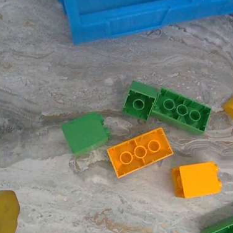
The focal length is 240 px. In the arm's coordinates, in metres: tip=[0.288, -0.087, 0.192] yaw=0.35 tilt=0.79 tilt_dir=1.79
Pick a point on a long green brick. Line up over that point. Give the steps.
Long green brick: pixel (181, 109)
Where the gripper would land: (117, 199)
Gap right in the picture: about 0.072 m
Gap up in the picture: about 0.097 m
Picture right, in the arm's axes = (cos(yaw), sin(yaw)) = (cos(0.35), sin(0.35)) = (0.939, 0.343)
Picture up, in the arm's axes = (-sin(yaw), cos(yaw)) = (-0.343, 0.939)
Move = gap right * picture right + gap up * picture up = 0.072 * (0.939, 0.343) + 0.097 * (-0.343, 0.939) = (0.034, 0.116) m
New position = tip + move = (0.288, -0.087) + (0.034, 0.116) = (0.322, 0.029) m
Distance to move = sqrt(0.034^2 + 0.116^2) = 0.121 m
Lined up already (within 0.02 m)? 0.121 >= 0.02, so no
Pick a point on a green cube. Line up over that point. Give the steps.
Green cube: pixel (84, 133)
Where the gripper would land: (117, 199)
Gap right in the picture: about -0.036 m
Gap up in the picture: about 0.062 m
Picture right, in the arm's axes = (cos(yaw), sin(yaw)) = (cos(0.35), sin(0.35)) = (0.939, 0.343)
Picture up, in the arm's axes = (-sin(yaw), cos(yaw)) = (-0.343, 0.939)
Move = gap right * picture right + gap up * picture up = -0.036 * (0.939, 0.343) + 0.062 * (-0.343, 0.939) = (-0.055, 0.046) m
New position = tip + move = (0.288, -0.087) + (-0.055, 0.046) = (0.233, -0.041) m
Distance to move = sqrt((-0.055)^2 + 0.046^2) = 0.072 m
Lined up already (within 0.02 m)? 0.072 >= 0.02, so no
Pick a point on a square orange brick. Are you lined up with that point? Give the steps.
Square orange brick: pixel (197, 180)
Where the gripper would land: (117, 199)
Gap right in the picture: about 0.079 m
Gap up in the picture: about 0.017 m
Picture right, in the arm's axes = (cos(yaw), sin(yaw)) = (cos(0.35), sin(0.35)) = (0.939, 0.343)
Picture up, in the arm's axes = (-sin(yaw), cos(yaw)) = (-0.343, 0.939)
Move = gap right * picture right + gap up * picture up = 0.079 * (0.939, 0.343) + 0.017 * (-0.343, 0.939) = (0.068, 0.043) m
New position = tip + move = (0.288, -0.087) + (0.068, 0.043) = (0.356, -0.044) m
Distance to move = sqrt(0.068^2 + 0.043^2) = 0.080 m
Lined up (within 0.02 m)? 0.080 >= 0.02, so no
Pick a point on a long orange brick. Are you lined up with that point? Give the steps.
Long orange brick: pixel (139, 152)
Where the gripper would land: (117, 199)
Gap right in the picture: about 0.023 m
Gap up in the picture: about 0.047 m
Picture right, in the arm's axes = (cos(yaw), sin(yaw)) = (cos(0.35), sin(0.35)) = (0.939, 0.343)
Picture up, in the arm's axes = (-sin(yaw), cos(yaw)) = (-0.343, 0.939)
Move = gap right * picture right + gap up * picture up = 0.023 * (0.939, 0.343) + 0.047 * (-0.343, 0.939) = (0.005, 0.052) m
New position = tip + move = (0.288, -0.087) + (0.005, 0.052) = (0.293, -0.035) m
Distance to move = sqrt(0.005^2 + 0.052^2) = 0.052 m
Lined up (within 0.02 m)? 0.052 >= 0.02, so no
